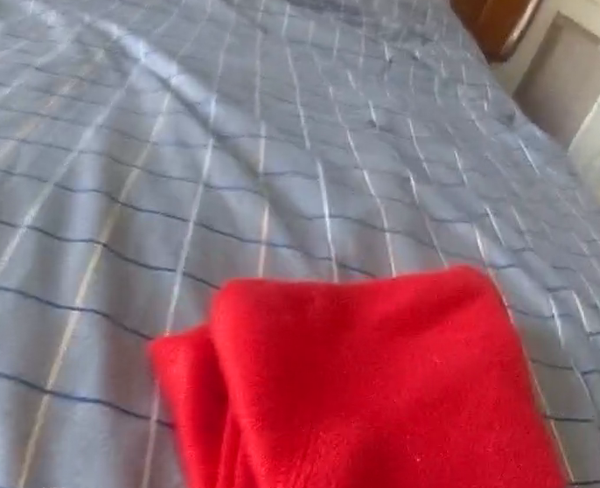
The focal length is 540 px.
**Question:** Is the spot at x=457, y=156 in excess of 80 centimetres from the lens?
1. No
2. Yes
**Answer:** 1. No

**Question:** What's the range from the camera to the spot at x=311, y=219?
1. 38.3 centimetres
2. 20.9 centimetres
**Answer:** 1. 38.3 centimetres

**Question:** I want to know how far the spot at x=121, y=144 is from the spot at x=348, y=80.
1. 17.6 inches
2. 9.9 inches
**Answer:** 1. 17.6 inches

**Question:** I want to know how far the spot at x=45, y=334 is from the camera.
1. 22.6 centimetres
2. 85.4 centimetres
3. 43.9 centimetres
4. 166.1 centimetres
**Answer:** 1. 22.6 centimetres

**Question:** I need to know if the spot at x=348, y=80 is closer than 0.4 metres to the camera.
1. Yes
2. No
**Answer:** 2. No

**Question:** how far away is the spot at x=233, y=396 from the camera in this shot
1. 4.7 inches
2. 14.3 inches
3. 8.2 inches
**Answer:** 3. 8.2 inches

